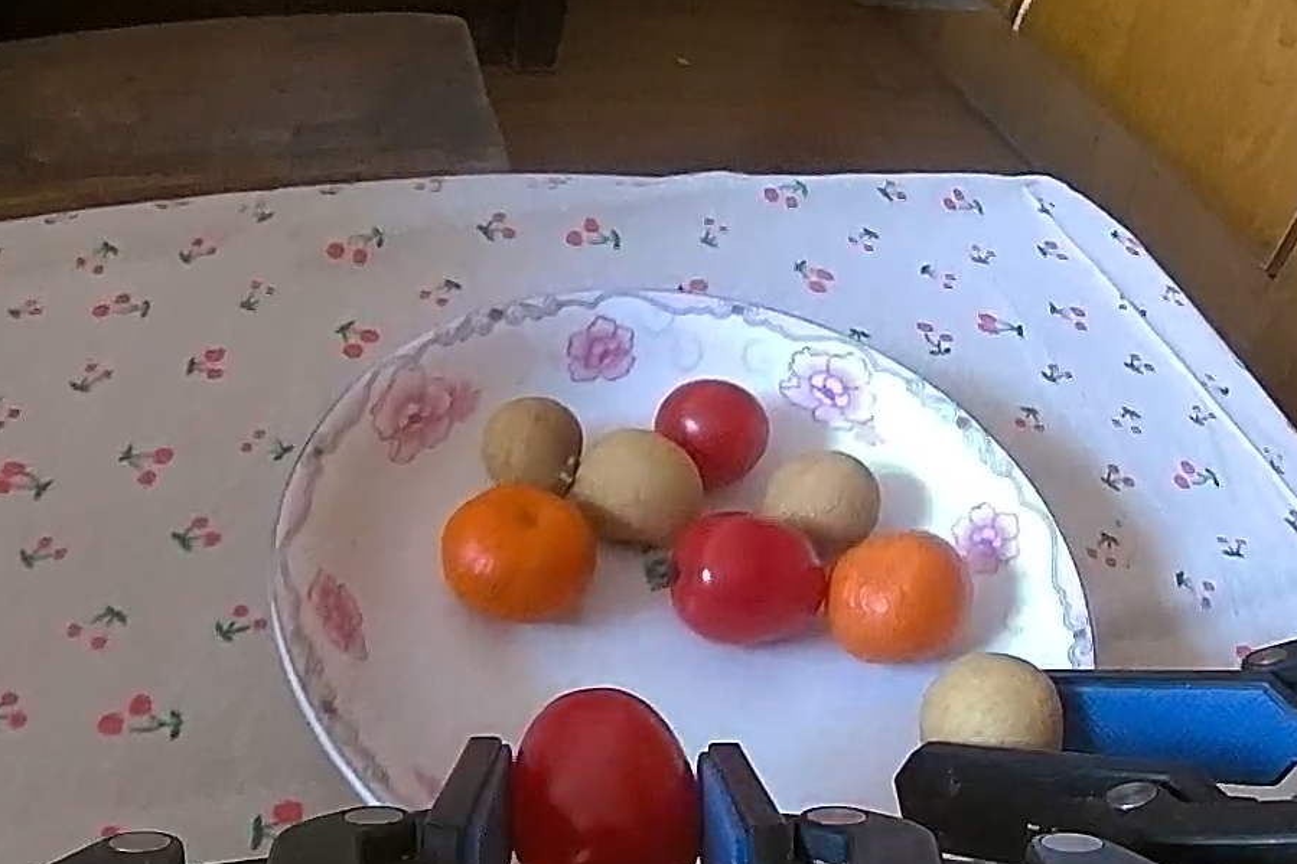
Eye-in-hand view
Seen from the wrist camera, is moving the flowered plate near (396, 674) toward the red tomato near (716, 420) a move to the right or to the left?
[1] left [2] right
2
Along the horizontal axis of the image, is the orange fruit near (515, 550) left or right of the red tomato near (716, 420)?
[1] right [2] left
2
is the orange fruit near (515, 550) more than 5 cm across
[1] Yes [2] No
2
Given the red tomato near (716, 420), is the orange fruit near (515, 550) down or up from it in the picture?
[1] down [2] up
1
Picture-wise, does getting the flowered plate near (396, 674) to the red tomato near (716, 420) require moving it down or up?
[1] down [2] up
2
